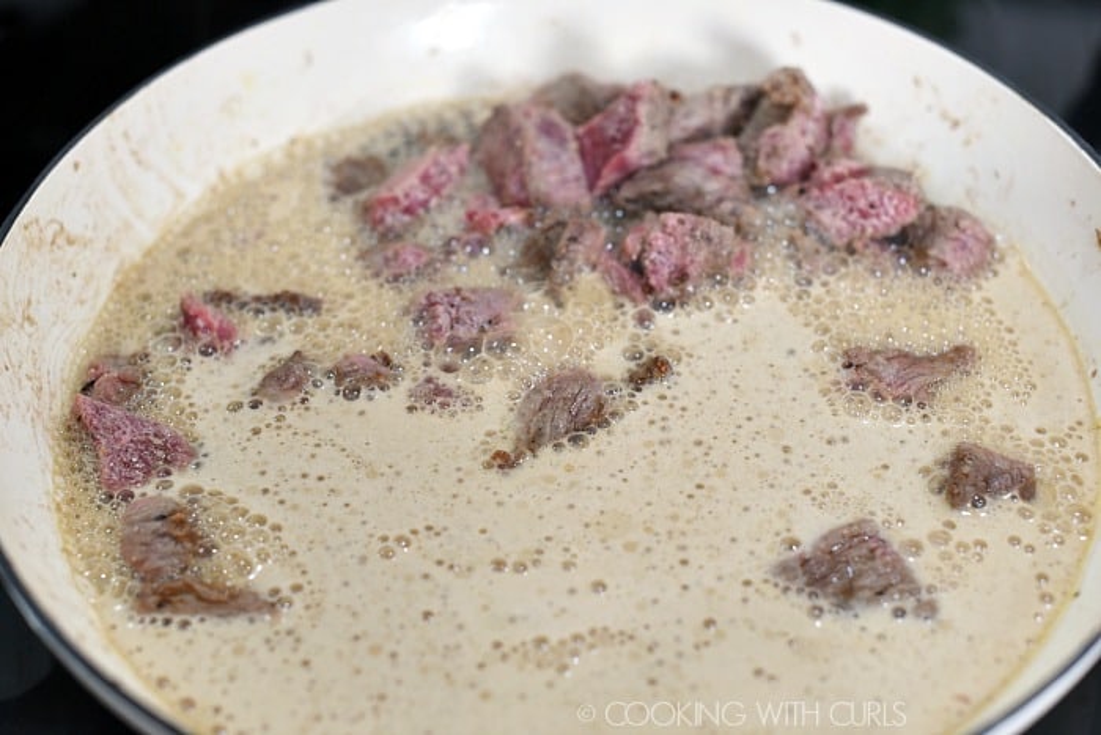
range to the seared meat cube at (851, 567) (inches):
16.4
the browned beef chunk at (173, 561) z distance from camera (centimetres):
41.6
